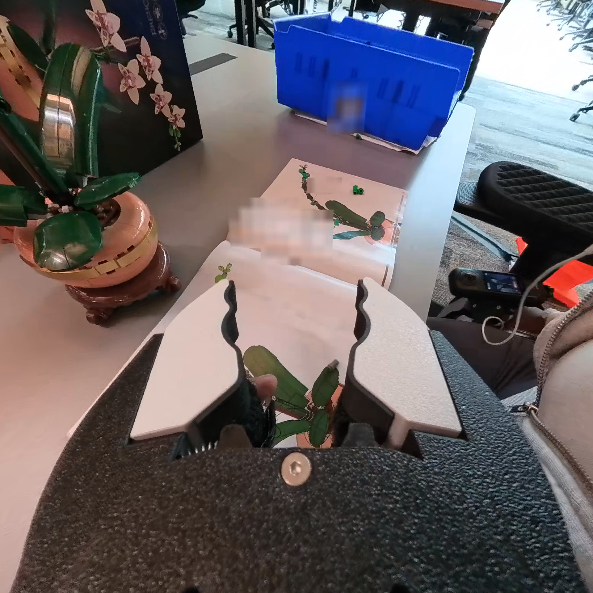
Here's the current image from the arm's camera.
<question>For this image, determine the depth of the open booklet near (288, 304).</question>
<answer>22.8 centimetres.</answer>
<question>Is the brick-built orchid near (83, 224) more than 20 centimetres from where the picture was taken?</question>
<answer>No.</answer>
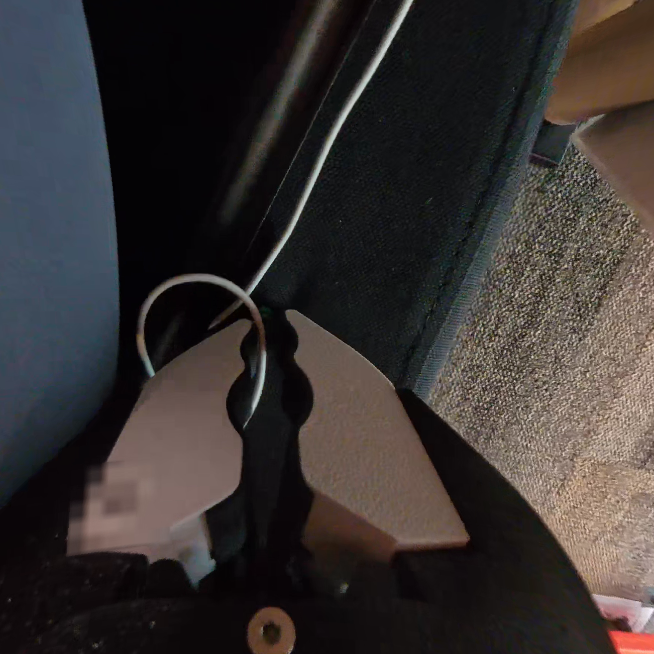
<question>For this image, determine the depth of point (78, 124).</question>
<answer>6.6 centimetres.</answer>
<question>Is point (614, 475) more than 140 centimetres from where the picture was taken?</question>
<answer>No.</answer>
